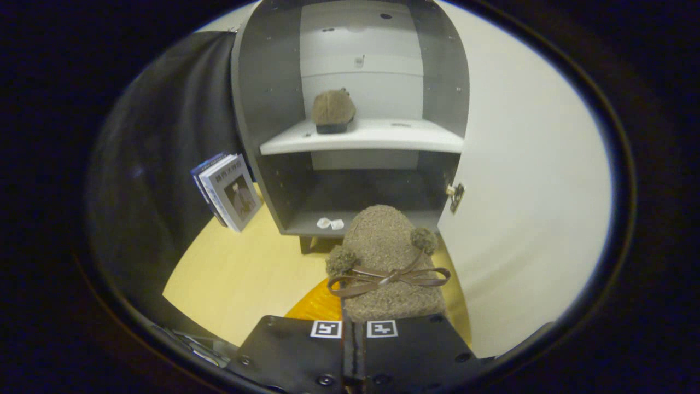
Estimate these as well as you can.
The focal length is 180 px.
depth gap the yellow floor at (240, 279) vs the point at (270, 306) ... 0.053 metres.
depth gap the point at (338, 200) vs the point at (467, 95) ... 0.249 metres.
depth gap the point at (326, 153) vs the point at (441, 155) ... 0.191 metres.
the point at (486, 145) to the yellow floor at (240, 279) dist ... 0.602 metres.
